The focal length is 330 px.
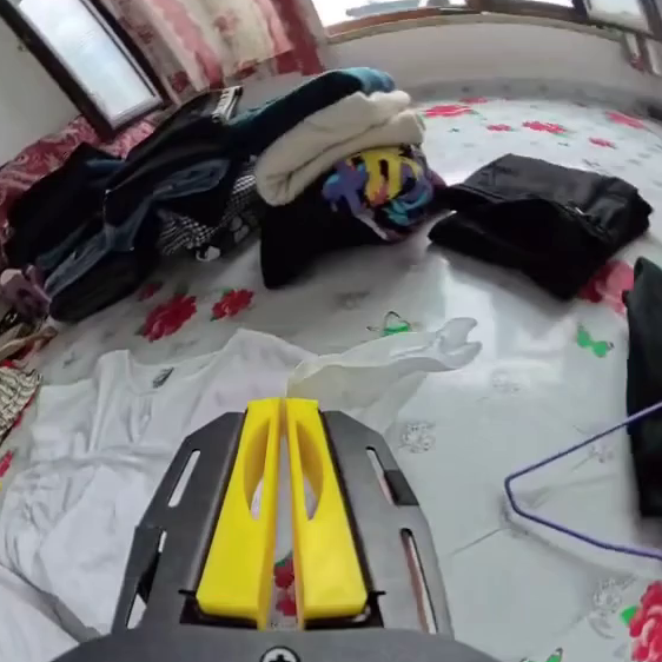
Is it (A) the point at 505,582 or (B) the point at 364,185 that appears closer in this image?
(A) the point at 505,582

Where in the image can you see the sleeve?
(397,365)

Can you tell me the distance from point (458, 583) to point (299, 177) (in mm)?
498

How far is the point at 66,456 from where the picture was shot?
345 mm

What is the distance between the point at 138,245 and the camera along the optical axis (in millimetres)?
580

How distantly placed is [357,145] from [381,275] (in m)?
0.17

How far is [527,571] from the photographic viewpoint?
7.06 inches

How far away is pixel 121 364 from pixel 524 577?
591 mm

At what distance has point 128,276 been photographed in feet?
2.19

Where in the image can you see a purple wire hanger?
(608,544)

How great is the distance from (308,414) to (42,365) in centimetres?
85.5

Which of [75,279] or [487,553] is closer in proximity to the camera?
[487,553]

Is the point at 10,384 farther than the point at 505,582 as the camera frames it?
Yes

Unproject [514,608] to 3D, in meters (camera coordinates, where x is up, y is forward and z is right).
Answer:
(-0.180, 0.163, 0.143)

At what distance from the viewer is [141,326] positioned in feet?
1.83

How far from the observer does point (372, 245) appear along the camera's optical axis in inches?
20.22

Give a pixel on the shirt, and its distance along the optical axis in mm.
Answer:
[103,432], 372 mm

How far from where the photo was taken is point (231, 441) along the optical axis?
89mm

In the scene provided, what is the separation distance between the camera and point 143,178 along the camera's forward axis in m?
0.46

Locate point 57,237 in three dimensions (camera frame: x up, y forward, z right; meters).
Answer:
(0.262, 0.605, -0.618)
